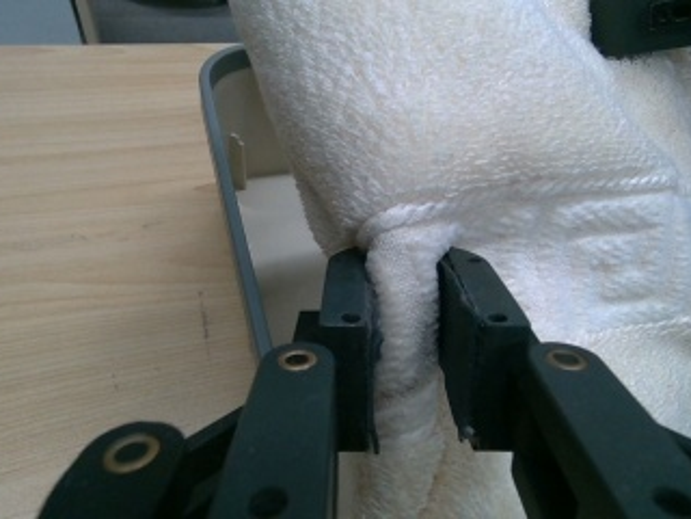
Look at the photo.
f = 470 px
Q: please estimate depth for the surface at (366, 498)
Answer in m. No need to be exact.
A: 0.09m
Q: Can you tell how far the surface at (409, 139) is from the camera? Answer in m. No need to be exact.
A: 0.10m
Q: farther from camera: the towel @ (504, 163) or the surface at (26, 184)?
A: the surface at (26, 184)
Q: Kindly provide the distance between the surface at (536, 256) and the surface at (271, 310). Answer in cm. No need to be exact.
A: 16cm
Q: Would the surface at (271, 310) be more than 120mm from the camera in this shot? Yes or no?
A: yes
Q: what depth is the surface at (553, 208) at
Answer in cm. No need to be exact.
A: 12cm
